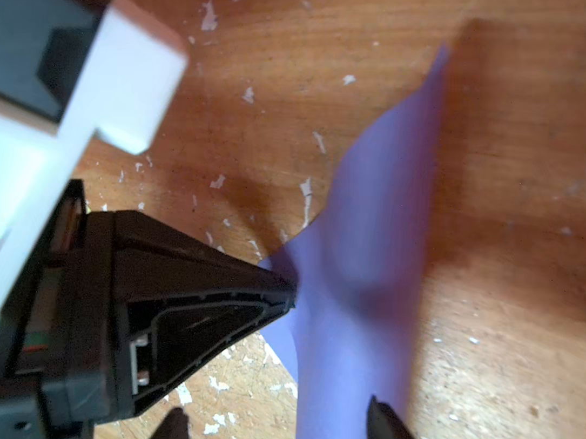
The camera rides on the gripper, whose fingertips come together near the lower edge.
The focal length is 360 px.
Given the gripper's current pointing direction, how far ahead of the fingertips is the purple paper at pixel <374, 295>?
50 millimetres
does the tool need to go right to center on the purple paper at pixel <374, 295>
yep
